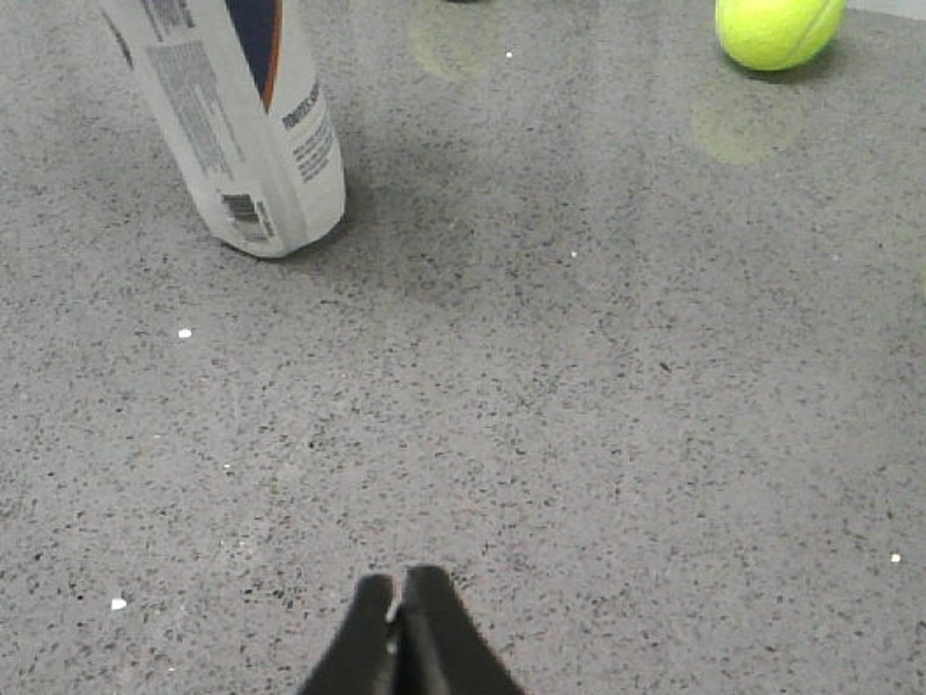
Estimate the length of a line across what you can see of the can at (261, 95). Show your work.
True size ≈ 7.3 cm
Endpoints: (166, 141), (314, 70)
Size in the image = sqrt((314 - 166)^2 + (141 - 70)^2) = 164 px
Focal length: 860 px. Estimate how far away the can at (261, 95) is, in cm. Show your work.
Distance from the camera = focal length * true size / size in the image = 860 * 7.3 / 164 = 38.3 cm
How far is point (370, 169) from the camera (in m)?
0.469
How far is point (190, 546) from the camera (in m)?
0.318
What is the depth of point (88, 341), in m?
0.390
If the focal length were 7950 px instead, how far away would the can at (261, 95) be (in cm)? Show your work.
Distance from the camera = focal length * true size / size in the image = 7950 * 7.3 / 164 = 353.9 cm
